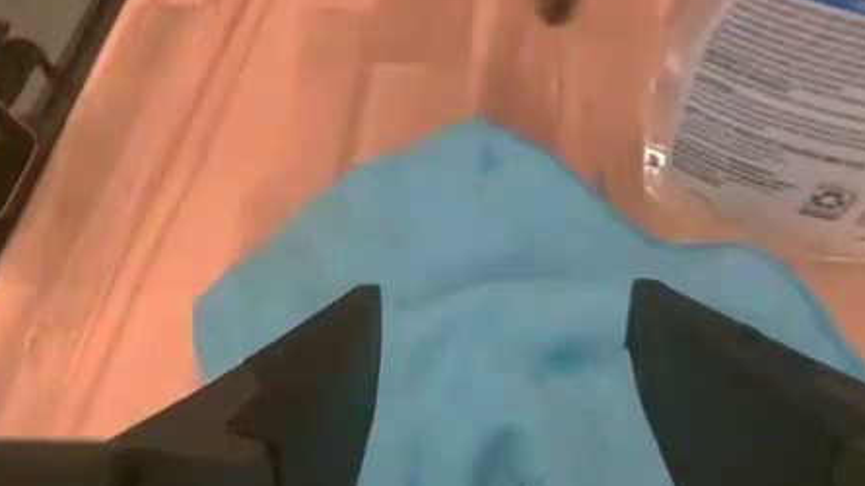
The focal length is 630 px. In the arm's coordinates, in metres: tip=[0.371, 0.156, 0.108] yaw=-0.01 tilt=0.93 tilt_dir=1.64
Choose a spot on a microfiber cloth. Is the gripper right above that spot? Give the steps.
Microfiber cloth: pixel (512, 457)
Spot straight below the gripper: (509, 437)
Error right in the picture ≈ 0.001 m
Error up in the picture ≈ -0.006 m
Picture right, in the arm's axes = (cos(yaw), sin(yaw)) = (cos(-0.01), sin(-0.01)) = (1.000, -0.010)
Picture up, in the arm's axes = (-sin(yaw), cos(yaw)) = (0.010, 1.000)
Move = error right * picture right + error up * picture up = 0.001 * (1.000, -0.010) + (-0.006) * (0.010, 1.000) = (0.001, -0.006) m
New position = tip + move = (0.371, 0.156) + (0.001, -0.006) = (0.372, 0.150) m
Distance to move = sqrt(0.001^2 + (-0.006)^2) = 0.006 m
Lined up (within 0.02 m)? 0.006 < 0.02, so yes
